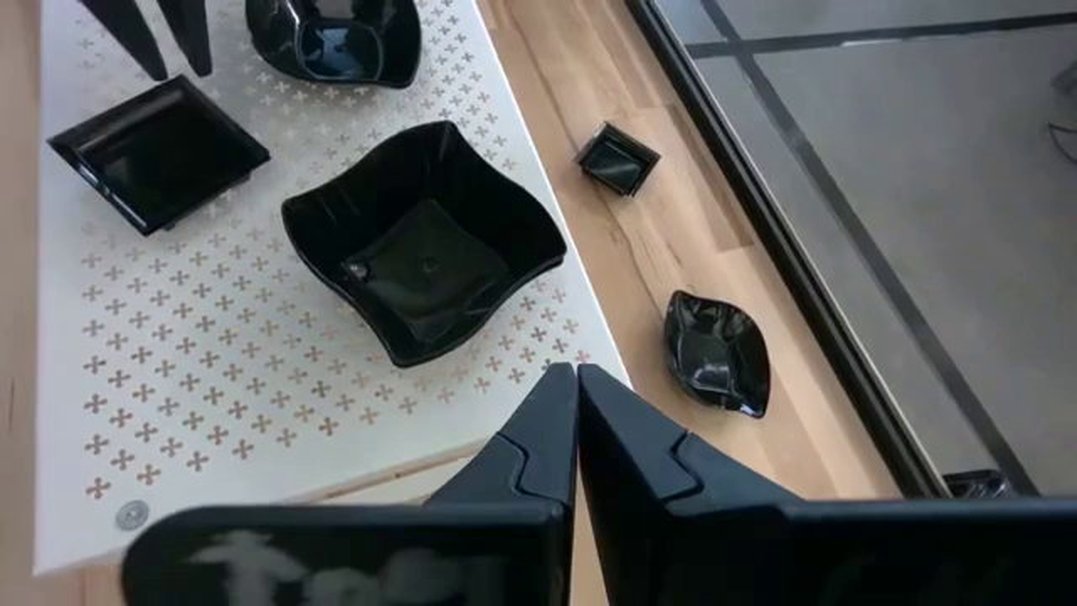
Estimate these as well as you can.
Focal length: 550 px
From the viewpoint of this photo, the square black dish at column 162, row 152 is 24.4 cm away.
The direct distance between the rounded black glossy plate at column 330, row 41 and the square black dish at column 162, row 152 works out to 9.8 cm.
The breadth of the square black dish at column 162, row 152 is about 6.2 cm.
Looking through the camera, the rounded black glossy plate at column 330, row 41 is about 27.9 cm away.
